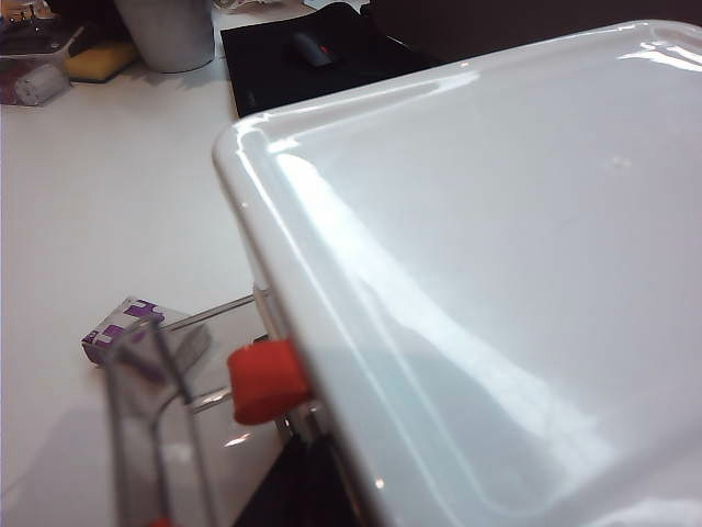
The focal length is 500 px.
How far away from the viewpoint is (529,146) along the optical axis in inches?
5.23

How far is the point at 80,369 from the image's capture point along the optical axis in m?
0.391

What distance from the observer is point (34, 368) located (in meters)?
0.394

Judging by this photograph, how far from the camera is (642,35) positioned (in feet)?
0.572

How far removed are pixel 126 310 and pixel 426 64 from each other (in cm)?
58.0

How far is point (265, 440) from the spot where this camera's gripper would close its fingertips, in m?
0.243

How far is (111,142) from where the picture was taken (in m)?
0.669

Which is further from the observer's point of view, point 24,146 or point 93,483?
point 24,146

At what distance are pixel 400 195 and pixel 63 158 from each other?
2.166ft

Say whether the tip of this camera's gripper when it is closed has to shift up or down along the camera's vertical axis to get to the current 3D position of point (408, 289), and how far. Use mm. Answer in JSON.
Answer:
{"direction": "up", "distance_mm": 32}

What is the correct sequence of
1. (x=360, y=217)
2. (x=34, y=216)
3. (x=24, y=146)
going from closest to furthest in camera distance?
(x=360, y=217) < (x=34, y=216) < (x=24, y=146)

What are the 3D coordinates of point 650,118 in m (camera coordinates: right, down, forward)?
(0.082, -0.040, 0.139)

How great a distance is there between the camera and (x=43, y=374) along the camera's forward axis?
0.389 meters

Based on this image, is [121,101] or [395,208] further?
[121,101]

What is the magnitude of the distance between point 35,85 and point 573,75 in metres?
0.850

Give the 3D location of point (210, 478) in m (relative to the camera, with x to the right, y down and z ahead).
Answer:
(-0.089, 0.131, 0.303)

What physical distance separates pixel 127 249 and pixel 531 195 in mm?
465

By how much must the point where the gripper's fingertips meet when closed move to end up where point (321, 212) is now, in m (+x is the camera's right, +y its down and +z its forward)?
(0.000, -0.049, 0.023)

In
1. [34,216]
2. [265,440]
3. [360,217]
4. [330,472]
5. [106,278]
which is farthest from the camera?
[34,216]

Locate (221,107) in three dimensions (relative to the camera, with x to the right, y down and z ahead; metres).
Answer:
(-0.199, -0.226, 0.731)

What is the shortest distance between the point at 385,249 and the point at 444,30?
73.8 cm

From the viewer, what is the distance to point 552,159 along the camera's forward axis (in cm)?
12.9

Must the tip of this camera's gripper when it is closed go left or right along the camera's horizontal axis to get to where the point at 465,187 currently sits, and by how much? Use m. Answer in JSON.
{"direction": "right", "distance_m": 0.036}

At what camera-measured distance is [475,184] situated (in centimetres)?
12.3

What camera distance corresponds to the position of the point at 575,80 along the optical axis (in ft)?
0.508

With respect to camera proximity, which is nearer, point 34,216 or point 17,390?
point 17,390

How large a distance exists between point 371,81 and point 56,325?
516mm
